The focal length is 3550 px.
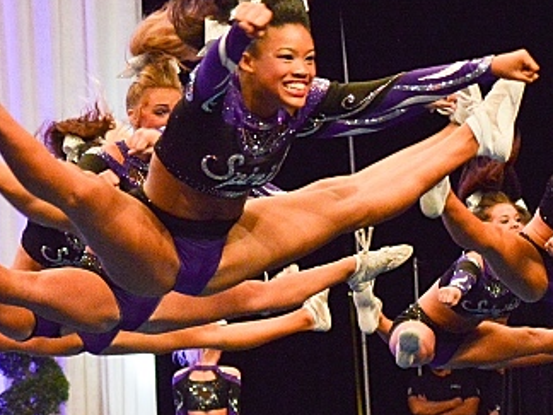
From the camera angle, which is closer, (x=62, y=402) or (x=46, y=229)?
(x=46, y=229)

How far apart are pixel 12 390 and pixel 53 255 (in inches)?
220

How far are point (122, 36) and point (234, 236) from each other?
1058 centimetres

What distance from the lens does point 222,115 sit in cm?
972

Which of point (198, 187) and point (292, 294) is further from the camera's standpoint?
point (292, 294)

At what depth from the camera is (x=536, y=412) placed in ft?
66.8

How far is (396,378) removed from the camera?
71.3 ft

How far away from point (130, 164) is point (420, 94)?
2206mm

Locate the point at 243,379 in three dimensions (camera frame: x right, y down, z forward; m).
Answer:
(-0.20, 1.01, 20.84)

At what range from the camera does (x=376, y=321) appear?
1379 cm

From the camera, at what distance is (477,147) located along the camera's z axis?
10845mm

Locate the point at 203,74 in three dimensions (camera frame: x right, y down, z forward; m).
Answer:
(-0.19, -0.35, 9.36)

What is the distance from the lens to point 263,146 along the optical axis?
9.81m

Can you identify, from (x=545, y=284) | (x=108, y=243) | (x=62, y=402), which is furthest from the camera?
(x=62, y=402)

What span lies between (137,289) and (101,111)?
134 inches

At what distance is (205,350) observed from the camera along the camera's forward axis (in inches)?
712

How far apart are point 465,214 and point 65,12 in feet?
31.5

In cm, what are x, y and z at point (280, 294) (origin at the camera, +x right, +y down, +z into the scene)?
(2, 33, 1340)

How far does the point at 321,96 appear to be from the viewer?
10.0 m

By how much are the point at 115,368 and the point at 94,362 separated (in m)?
0.16

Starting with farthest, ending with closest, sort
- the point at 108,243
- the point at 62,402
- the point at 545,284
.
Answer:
the point at 62,402 > the point at 545,284 > the point at 108,243

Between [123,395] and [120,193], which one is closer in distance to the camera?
[120,193]

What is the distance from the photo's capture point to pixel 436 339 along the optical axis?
13.2 metres
